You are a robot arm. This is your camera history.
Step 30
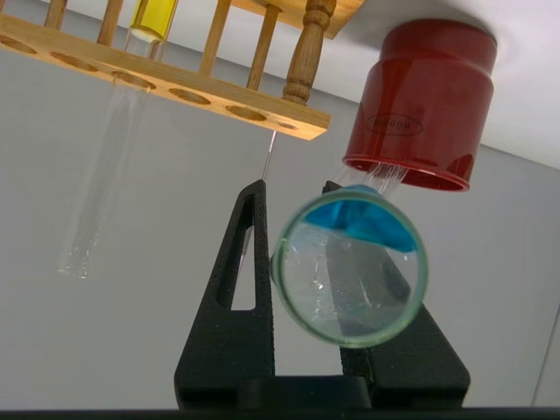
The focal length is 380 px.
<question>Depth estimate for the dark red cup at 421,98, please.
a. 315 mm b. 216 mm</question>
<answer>b. 216 mm</answer>
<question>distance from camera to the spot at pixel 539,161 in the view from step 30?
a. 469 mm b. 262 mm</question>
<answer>a. 469 mm</answer>
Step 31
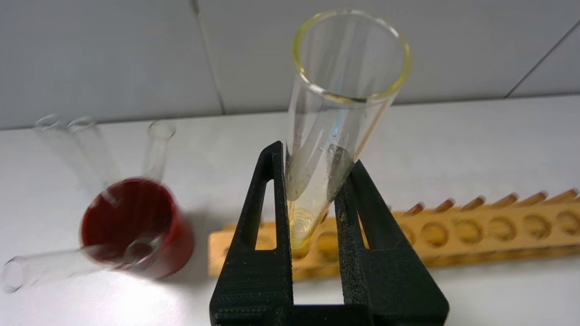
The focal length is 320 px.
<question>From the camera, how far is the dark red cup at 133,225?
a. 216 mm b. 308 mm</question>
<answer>b. 308 mm</answer>
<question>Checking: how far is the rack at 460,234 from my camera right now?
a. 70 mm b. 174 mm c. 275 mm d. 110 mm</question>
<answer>c. 275 mm</answer>
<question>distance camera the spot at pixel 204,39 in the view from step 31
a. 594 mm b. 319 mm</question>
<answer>b. 319 mm</answer>
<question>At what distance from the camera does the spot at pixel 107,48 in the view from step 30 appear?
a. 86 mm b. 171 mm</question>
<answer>b. 171 mm</answer>
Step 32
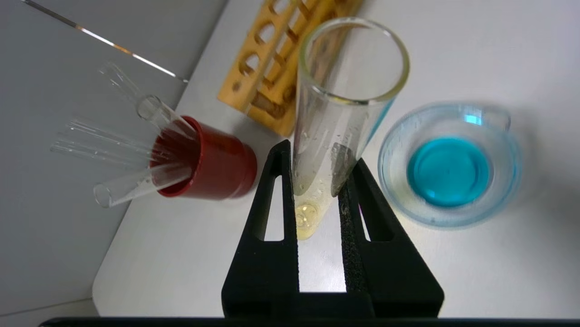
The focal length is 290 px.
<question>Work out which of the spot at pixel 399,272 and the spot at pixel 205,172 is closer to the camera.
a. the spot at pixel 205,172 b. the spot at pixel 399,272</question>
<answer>b. the spot at pixel 399,272</answer>
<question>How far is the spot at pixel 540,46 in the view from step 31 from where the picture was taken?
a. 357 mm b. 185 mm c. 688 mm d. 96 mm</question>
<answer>a. 357 mm</answer>
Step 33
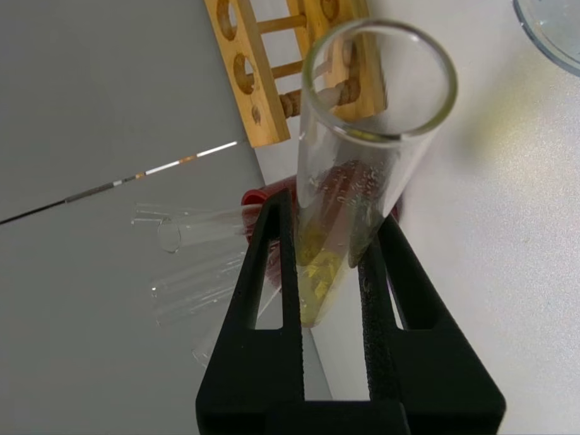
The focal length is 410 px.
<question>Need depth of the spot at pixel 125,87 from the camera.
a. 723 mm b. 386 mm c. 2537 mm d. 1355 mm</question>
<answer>b. 386 mm</answer>
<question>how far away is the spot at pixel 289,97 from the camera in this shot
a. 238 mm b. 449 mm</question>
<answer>a. 238 mm</answer>
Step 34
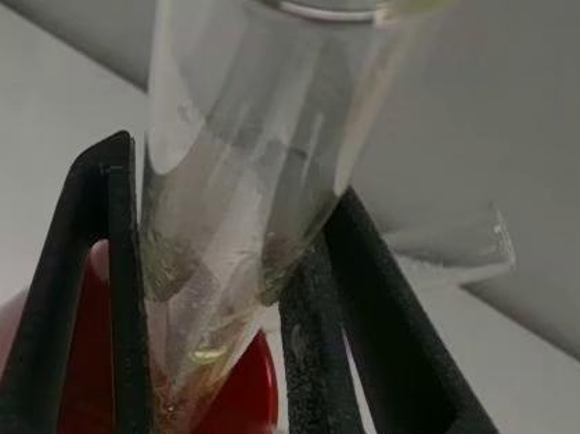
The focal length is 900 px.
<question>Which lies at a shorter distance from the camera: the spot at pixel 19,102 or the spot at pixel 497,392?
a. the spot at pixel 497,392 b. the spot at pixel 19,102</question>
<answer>b. the spot at pixel 19,102</answer>
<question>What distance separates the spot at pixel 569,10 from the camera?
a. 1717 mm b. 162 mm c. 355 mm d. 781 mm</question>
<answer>c. 355 mm</answer>
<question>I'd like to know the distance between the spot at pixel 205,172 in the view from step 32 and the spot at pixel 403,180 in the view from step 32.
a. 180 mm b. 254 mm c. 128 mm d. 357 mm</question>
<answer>a. 180 mm</answer>
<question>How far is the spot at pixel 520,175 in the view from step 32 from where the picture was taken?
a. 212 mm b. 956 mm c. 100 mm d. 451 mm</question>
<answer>a. 212 mm</answer>
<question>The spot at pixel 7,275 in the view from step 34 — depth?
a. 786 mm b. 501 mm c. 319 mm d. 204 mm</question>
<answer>c. 319 mm</answer>
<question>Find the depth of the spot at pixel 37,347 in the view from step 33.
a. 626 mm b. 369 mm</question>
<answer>b. 369 mm</answer>
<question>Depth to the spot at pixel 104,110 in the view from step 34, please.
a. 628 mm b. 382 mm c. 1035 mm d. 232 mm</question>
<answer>b. 382 mm</answer>
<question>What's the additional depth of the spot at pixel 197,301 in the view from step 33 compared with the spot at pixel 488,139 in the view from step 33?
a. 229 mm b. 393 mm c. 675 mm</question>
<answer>a. 229 mm</answer>
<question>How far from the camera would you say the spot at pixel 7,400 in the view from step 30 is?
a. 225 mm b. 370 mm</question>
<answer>b. 370 mm</answer>
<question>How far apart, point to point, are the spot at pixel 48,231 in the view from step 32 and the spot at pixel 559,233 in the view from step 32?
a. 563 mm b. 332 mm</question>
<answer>a. 563 mm</answer>
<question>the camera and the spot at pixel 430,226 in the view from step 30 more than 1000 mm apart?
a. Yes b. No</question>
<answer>b. No</answer>
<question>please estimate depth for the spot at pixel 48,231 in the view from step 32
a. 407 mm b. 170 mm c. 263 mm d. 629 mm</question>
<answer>a. 407 mm</answer>
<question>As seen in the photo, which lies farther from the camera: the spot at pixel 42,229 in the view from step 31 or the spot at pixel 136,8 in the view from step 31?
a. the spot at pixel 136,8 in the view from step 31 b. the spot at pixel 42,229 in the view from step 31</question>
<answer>b. the spot at pixel 42,229 in the view from step 31</answer>
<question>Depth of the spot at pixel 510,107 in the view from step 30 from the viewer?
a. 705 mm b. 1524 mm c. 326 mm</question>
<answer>c. 326 mm</answer>
